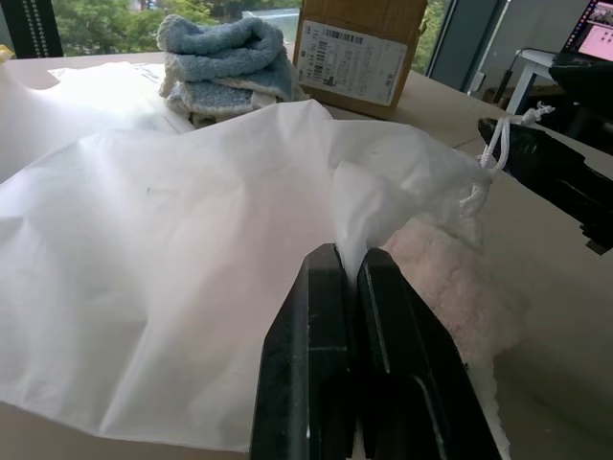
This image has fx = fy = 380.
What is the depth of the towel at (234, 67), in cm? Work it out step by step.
Actual span ~ 12.6 cm
Edge pixels: (165, 67), (292, 67)
Apparent span = 292 - 165 = 127 px
Depth = focal length * actual span / apparent span = 380 * 12.6 / 127 = 37.7 cm
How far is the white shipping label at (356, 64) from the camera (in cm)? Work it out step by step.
Actual span ~ 12.1 cm
Edge pixels: (300, 51), (398, 75)
Apparent span = sqrt((398 - 300)**2 + (75 - 51)**2) = 101 px
Depth = focal length * actual span / apparent span = 380 * 12.1 / 101 = 45.5 cm
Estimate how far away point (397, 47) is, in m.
0.424
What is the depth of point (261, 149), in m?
0.140
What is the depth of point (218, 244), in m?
0.114
